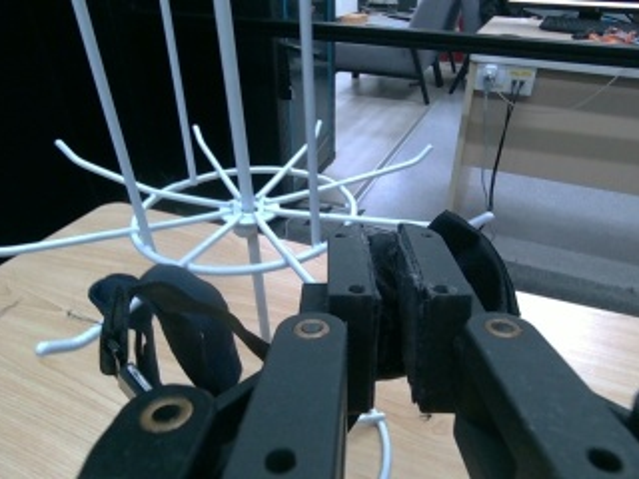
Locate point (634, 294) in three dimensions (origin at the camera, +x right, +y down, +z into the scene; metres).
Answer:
(1.045, 0.183, 1.370)

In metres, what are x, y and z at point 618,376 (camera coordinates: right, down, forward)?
(0.257, 0.118, 0.356)

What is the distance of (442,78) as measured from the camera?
11.288 feet

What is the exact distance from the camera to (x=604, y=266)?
1486 millimetres

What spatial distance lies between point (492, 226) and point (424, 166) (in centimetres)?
57.7

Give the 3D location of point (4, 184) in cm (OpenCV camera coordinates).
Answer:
(-78.7, -13.8, 113.4)

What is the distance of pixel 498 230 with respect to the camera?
5.563 ft

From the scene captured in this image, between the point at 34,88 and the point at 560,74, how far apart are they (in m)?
1.40

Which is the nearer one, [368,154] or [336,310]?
[336,310]

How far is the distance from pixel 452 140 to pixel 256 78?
143.3 centimetres

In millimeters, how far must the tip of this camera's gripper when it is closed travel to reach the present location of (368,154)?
2260

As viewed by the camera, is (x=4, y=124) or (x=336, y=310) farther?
(x=4, y=124)

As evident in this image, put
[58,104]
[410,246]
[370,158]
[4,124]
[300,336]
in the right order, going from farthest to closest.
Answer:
[370,158] → [58,104] → [4,124] → [410,246] → [300,336]

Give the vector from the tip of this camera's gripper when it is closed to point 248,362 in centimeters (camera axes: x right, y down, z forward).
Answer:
(-7.7, 10.1, 27.1)

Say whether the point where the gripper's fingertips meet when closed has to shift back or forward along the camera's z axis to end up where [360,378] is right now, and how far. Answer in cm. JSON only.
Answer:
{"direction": "back", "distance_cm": 2.9}

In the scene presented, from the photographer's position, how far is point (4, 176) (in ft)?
3.71

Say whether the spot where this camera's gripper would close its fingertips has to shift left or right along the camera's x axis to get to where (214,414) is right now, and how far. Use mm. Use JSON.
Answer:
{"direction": "left", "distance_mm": 30}

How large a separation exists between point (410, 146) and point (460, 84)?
1.33 m

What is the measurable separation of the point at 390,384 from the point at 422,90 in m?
3.02

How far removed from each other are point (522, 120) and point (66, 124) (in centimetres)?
131.3

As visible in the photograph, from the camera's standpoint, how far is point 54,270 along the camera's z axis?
50.4 centimetres

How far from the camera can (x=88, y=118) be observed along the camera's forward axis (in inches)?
50.37

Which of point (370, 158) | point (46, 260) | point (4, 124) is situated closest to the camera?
point (46, 260)

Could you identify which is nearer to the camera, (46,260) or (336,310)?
(336,310)

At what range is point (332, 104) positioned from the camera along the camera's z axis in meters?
1.99

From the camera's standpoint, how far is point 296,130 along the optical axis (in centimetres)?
164.7

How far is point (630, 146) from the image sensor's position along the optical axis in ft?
3.98
